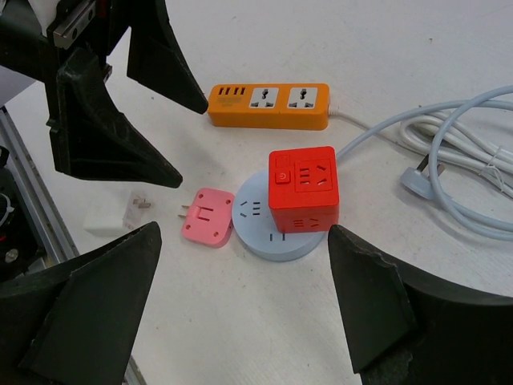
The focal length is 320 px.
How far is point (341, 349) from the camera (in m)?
0.283
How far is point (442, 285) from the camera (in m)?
0.080
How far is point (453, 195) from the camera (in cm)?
32.1
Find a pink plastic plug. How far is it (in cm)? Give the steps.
Pixel: (207, 226)
Endpoints: (201, 243), (213, 189)
Size in the image = √((213 - 201)² + (243 - 189)²) = 55 px
True size ≈ 6.5 cm
Depth = focal length × true size / size in the image = 320 × 6.5 / 55 = 37.8 cm
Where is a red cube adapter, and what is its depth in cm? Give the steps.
Pixel: (303, 176)
Endpoints: (300, 149), (306, 231)
Size in the image = √((306 - 300)² + (231 - 149)²) = 82 px
True size ≈ 7.7 cm
Depth = focal length × true size / size in the image = 320 × 7.7 / 82 = 30.0 cm
